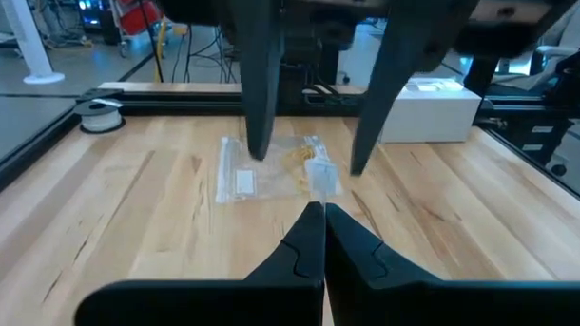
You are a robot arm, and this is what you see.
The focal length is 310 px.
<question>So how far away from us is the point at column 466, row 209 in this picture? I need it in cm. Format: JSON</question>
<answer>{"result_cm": 37.4}</answer>
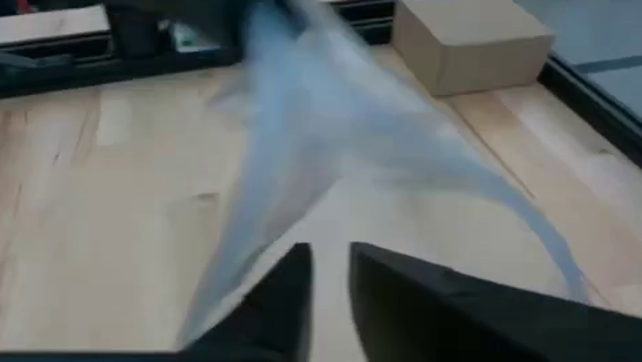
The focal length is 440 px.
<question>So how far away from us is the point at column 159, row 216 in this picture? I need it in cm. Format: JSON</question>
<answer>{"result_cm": 29.7}</answer>
